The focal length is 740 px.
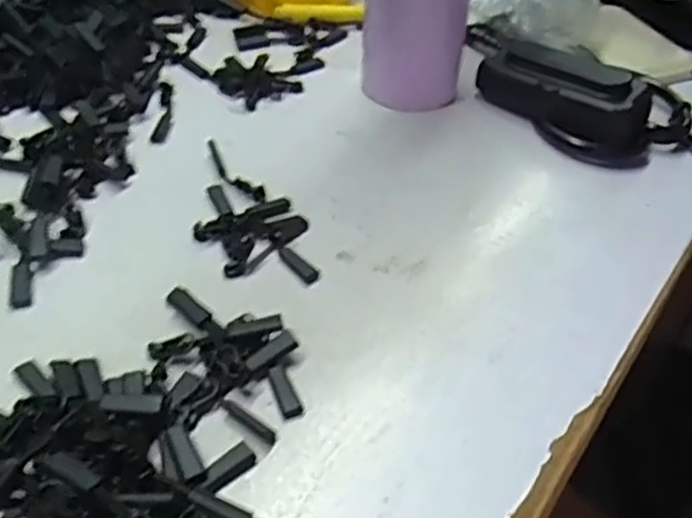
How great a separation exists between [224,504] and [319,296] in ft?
0.36

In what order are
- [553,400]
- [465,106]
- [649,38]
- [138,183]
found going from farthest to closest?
[649,38] → [465,106] → [138,183] → [553,400]

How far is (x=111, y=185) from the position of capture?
0.41 metres

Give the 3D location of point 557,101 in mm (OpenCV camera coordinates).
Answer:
(129, -96, 442)

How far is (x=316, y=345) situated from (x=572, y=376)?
11.5 cm

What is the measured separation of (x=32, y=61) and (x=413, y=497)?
347 mm

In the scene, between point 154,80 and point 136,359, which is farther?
point 154,80

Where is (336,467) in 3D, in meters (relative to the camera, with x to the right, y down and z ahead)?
(-0.003, 0.081, 0.290)

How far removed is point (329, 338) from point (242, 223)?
84 millimetres

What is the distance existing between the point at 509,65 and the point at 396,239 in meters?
0.15

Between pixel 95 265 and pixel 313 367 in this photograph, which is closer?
pixel 313 367

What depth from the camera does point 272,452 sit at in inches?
11.57

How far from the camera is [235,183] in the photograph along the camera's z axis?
15.97 inches

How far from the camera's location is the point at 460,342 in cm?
33.3

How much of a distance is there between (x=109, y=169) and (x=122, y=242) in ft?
0.17

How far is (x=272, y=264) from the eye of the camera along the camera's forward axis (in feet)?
1.21

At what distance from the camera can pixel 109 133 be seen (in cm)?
42.7

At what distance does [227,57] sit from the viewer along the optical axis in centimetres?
51.0

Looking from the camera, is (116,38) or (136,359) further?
(116,38)

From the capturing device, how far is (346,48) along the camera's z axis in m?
0.53

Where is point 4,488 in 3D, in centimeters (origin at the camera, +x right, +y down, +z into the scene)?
(-12.1, 8.2, 27.7)

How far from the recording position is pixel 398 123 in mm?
461

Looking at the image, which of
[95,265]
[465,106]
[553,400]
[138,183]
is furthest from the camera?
[465,106]
